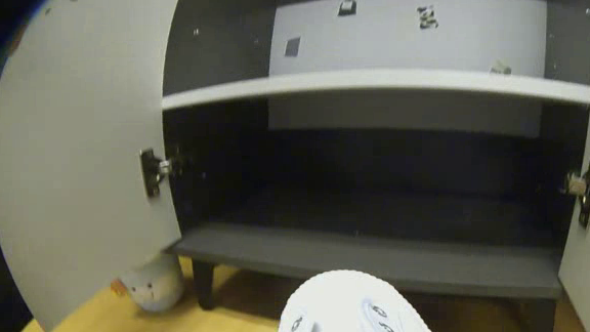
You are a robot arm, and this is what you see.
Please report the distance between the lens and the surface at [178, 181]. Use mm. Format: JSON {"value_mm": 433}
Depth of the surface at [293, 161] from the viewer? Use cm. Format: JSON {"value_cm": 60.6}
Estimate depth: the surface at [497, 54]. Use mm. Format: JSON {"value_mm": 439}
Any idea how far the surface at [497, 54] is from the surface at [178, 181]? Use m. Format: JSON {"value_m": 0.524}
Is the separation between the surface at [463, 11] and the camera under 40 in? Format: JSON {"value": true}
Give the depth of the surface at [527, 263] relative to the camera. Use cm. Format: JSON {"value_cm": 24.3}
